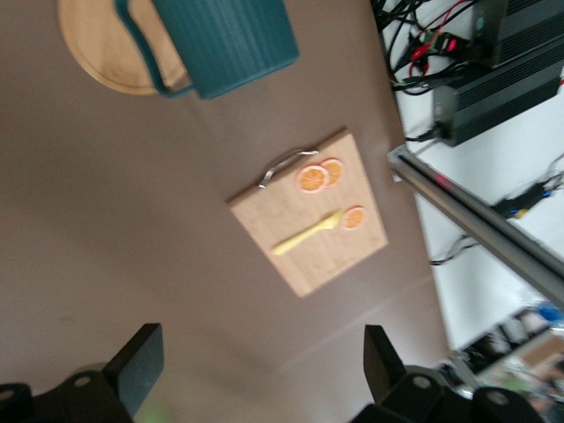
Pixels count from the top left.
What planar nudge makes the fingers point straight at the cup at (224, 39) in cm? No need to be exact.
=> 3 left, then 17 up
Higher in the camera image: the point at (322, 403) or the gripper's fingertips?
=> the gripper's fingertips
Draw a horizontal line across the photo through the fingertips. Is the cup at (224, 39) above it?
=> yes
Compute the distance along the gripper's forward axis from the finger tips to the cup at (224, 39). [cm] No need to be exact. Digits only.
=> 6
